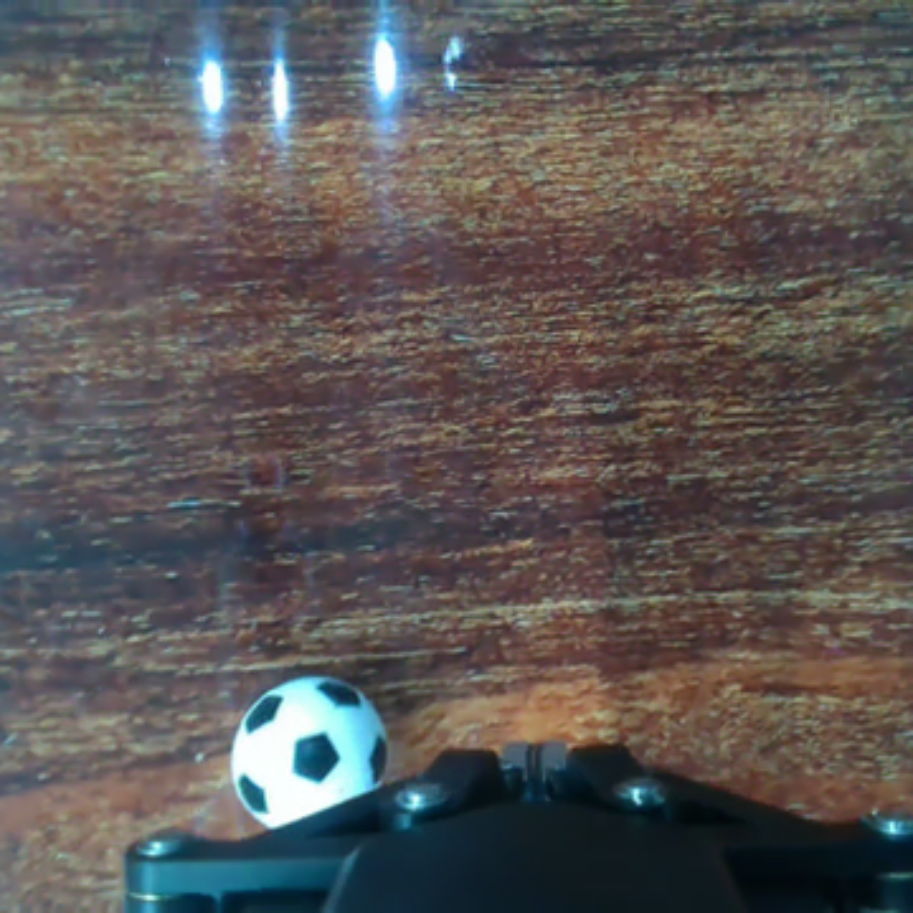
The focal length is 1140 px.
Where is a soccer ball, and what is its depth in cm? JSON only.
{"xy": [310, 736], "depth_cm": 25.6}
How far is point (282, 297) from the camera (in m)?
0.291
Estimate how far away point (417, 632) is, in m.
0.293
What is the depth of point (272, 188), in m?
0.292
